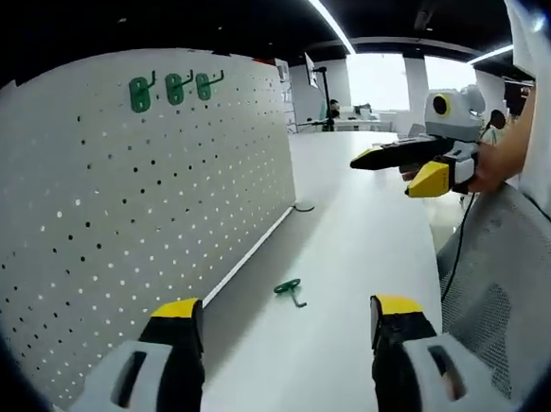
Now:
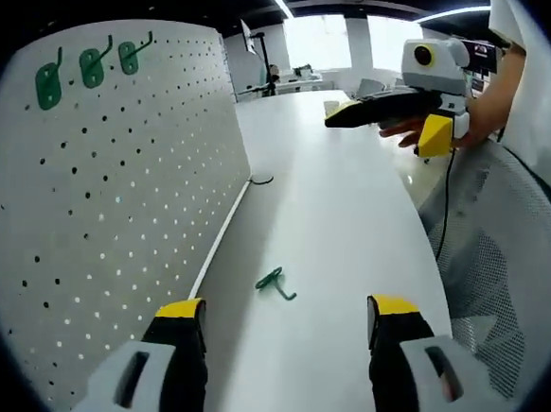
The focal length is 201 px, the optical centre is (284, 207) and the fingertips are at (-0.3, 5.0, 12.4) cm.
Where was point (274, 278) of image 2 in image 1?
[292, 288]
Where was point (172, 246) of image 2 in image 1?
[203, 251]
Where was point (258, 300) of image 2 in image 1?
[273, 306]
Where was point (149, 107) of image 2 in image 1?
[216, 128]
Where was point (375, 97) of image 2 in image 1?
[397, 144]
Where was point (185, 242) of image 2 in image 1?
[215, 251]
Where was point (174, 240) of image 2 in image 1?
[206, 246]
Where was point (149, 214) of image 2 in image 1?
[190, 219]
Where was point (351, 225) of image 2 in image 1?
[371, 254]
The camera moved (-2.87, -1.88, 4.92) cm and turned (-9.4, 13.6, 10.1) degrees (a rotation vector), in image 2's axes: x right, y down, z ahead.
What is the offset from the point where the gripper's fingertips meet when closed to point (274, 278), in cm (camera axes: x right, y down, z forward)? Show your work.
In image 1: (292, 288)
Lens distortion: small
Without the rotation = (292, 288) rotated by (9.4, -13.6, -10.1) degrees = (256, 254)
Parallax in y = 254 - 278 = -24 px
Pixels from centre = 254 - 207 = 47 px
Depth = (focal length · move down - pixels from centre · move ahead) / parallax = (201 · (-1.88) - 47 · 4.92) / (-24) = (-377.88 - 231.24) / (-24) = -609.12 / (-24) = 25.4 cm
Right of the camera ≈ -1.3 cm
Down from the camera ≈ 9.5 cm
From the fingertips = (right, down, depth) - fingertips = (-1.3, 9.5, 25.4) - (-0.3, 5.0, 12.4) = (-1.0, 4.5, 13.0) cm
Would the fingertips close on that exact spot? no
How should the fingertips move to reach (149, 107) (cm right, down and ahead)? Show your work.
In image 1: (216, 128)
Lens distortion: too large to triangulate
Estimated depth ≈ 17.0 cm
Right of the camera ≈ -15.6 cm
Down from the camera ≈ -11.5 cm
From the fingertips = (right, down, depth) - fingertips = (-15.6, -11.5, 17.0) - (-0.3, 5.0, 12.4) = (-15.3, -16.5, 4.6) cm
Would the fingertips close on that exact spot? no
